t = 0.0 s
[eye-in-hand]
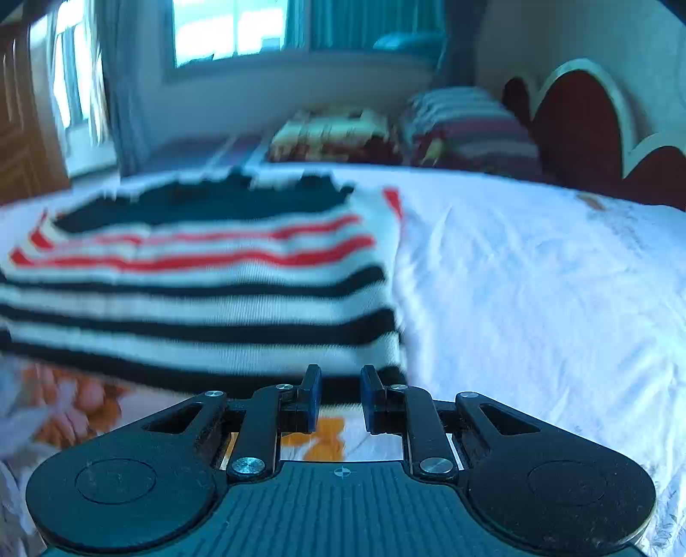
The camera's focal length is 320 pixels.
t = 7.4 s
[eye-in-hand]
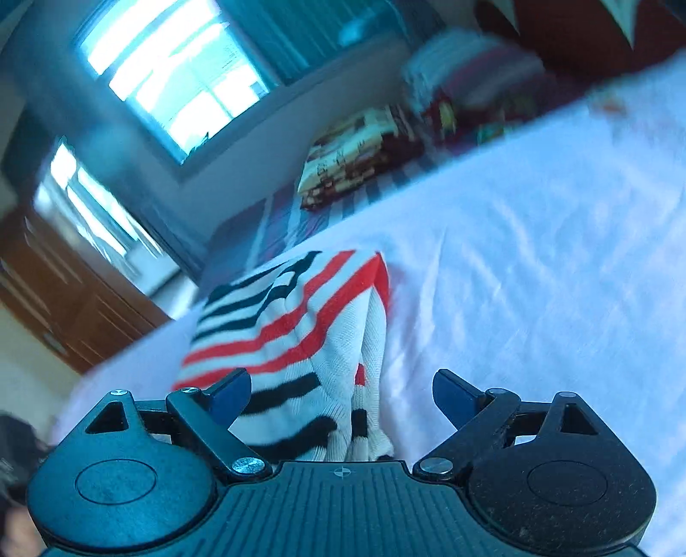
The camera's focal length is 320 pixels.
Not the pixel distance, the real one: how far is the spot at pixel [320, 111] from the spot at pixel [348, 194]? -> approximately 73.3 cm
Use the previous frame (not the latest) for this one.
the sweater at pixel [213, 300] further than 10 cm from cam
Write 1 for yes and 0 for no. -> 1
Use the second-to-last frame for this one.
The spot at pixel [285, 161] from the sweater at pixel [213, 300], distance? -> approximately 105.0 cm
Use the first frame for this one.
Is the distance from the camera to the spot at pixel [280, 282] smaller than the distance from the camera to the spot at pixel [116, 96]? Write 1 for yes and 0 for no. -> 1
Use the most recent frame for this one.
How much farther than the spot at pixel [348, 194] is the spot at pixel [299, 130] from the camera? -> approximately 43.1 cm
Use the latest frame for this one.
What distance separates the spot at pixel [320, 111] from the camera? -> approximately 149.6 cm
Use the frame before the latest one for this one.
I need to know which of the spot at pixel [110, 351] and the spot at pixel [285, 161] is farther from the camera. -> the spot at pixel [285, 161]
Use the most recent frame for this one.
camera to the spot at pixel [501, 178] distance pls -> approximately 28.1 cm
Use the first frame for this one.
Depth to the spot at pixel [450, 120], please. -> approximately 104.4 cm
